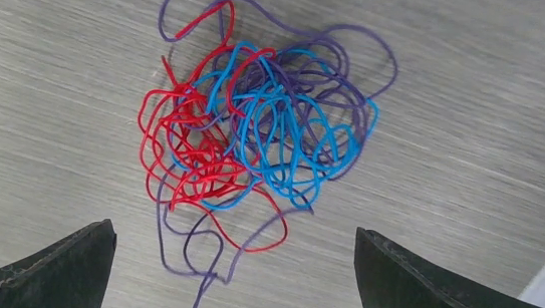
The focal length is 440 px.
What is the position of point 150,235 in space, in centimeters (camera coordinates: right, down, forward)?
(-8.3, 5.5, 28.6)

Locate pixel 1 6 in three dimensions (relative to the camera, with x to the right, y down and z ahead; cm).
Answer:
(-14.7, -8.0, 22.9)

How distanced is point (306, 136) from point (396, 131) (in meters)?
0.054

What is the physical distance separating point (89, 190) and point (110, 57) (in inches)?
3.44

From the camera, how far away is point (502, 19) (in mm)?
246

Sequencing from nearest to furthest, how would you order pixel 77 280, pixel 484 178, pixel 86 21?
pixel 77 280
pixel 86 21
pixel 484 178

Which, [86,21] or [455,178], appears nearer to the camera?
[86,21]

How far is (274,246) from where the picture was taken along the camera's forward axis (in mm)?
293

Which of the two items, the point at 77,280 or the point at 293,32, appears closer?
the point at 77,280

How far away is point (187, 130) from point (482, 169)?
0.183 m

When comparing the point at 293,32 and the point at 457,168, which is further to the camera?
the point at 457,168

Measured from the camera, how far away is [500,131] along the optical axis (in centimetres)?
27.1

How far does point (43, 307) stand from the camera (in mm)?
92

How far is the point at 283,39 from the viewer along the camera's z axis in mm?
244

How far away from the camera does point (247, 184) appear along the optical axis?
10.67 inches

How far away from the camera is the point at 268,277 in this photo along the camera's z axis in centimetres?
30.3

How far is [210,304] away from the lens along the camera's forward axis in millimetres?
310

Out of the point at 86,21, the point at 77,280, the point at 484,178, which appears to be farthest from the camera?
the point at 484,178

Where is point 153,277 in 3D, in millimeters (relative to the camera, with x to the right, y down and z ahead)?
(-86, 88, 299)

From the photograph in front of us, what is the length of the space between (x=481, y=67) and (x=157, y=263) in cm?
23.7

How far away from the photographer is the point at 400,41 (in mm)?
248

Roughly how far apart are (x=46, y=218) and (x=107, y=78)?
4.25 inches

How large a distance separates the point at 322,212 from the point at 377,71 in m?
0.094
